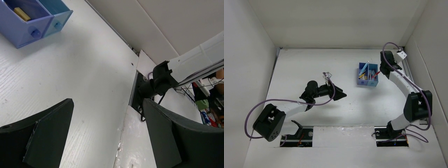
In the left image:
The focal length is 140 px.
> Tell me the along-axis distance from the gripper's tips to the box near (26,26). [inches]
6.2 in
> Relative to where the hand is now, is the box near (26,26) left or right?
left
